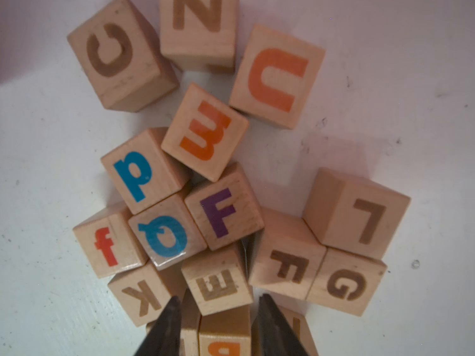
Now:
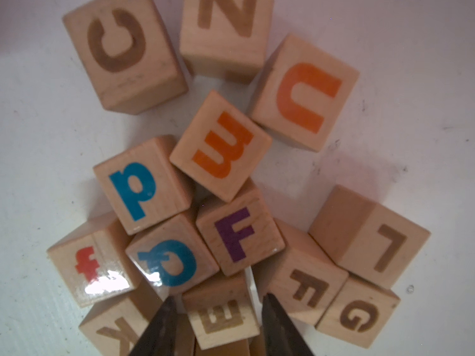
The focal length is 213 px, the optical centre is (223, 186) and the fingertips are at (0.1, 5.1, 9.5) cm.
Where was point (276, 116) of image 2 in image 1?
[250, 100]
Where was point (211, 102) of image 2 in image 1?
[191, 93]
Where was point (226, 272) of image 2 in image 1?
[211, 246]
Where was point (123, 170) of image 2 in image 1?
[124, 158]
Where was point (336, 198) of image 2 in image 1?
[323, 176]
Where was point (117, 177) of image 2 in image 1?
[119, 165]
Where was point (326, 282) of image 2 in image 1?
[306, 258]
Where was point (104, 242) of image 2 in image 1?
[117, 223]
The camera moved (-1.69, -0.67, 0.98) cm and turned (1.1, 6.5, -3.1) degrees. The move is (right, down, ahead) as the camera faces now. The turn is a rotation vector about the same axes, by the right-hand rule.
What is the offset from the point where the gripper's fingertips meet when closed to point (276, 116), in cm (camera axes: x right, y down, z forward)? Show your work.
In image 1: (250, 100)
Lens distortion: small
Without the rotation = (250, 100) rotated by (-1.1, -6.5, 3.1) degrees = (230, 106)
Shift in x = 230 - 276 = -46 px
Pixels from centre = 230 - 223 = 7 px
Depth = (focal length * move right - pixels from centre * move ahead) / shift = (213 * (-1.69) - 7 * 0.98) / (-46) = (-359.97 - 6.86) / (-46) = -366.83 / (-46) = 8.0 cm
Right of the camera ≈ 2.0 cm
Down from the camera ≈ -2.4 cm
From the fingertips = (right, down, depth) - fingertips = (2.0, -2.4, 8.0) - (0.1, 5.1, 9.5) = (1.9, -7.5, -1.5) cm
Between the fingers? no
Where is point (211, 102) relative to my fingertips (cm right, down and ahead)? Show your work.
In image 1: (191, 93)
Lens distortion: small
Without the rotation = (191, 93) rotated by (-1.1, -6.5, 3.1) degrees = (171, 94)
Shift in x = 171 - 211 = -40 px
Pixels from centre = 171 - 223 = -52 px
Depth = (focal length * move right - pixels from centre * move ahead) / shift = (213 * (-1.69) - (-52) * 0.98) / (-40) = (-359.97 - (-50.96)) / (-40) = -309.01 / (-40) = 7.7 cm
Right of the camera ≈ -0.5 cm
Down from the camera ≈ -2.8 cm
From the fingertips = (right, down, depth) - fingertips = (-0.5, -2.8, 7.7) - (0.1, 5.1, 9.5) = (-0.6, -7.9, -1.8) cm
Between the fingers? no
